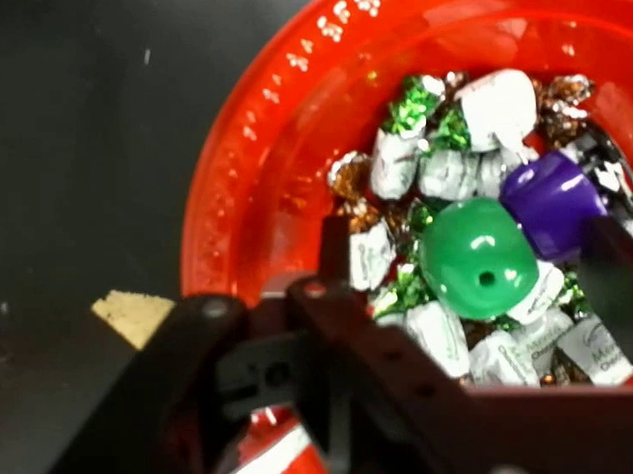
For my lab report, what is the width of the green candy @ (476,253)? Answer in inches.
1.2 in

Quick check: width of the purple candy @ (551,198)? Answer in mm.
22 mm

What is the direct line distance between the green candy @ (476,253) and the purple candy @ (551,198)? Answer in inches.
1.0 in

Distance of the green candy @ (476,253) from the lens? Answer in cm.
17.1 cm

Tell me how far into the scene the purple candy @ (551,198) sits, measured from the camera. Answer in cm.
16.5 cm

